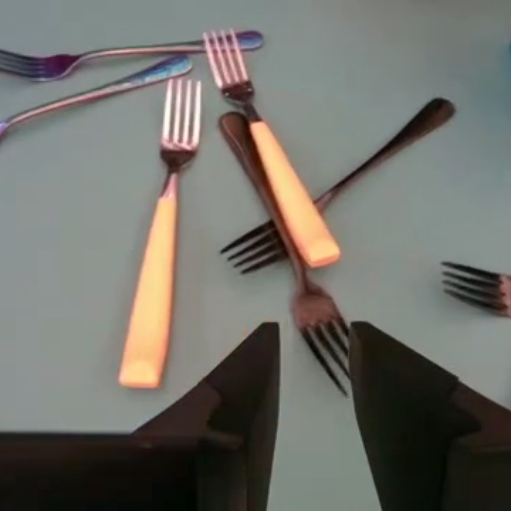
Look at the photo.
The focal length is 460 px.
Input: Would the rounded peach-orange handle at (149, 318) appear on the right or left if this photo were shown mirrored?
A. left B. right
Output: B
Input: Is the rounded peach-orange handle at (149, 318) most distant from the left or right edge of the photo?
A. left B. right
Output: B
